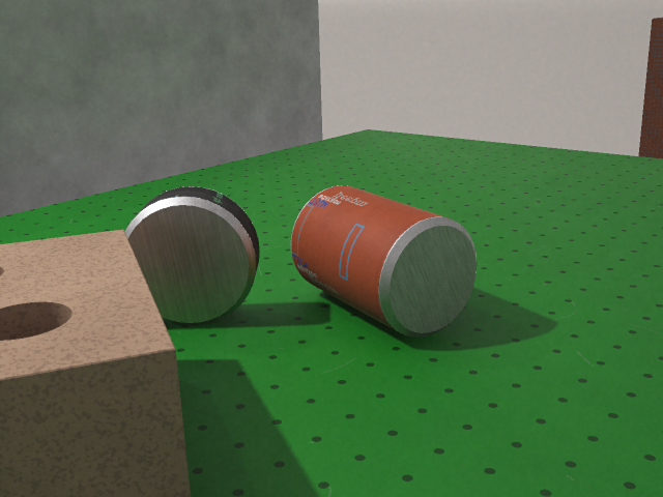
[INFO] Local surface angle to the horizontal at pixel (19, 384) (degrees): 90
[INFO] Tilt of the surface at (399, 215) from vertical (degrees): 77
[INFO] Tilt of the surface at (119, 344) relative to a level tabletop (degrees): 0
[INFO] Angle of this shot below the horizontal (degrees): 18
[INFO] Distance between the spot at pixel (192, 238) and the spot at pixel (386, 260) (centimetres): 12.2
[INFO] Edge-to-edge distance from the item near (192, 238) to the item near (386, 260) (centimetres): 2.5
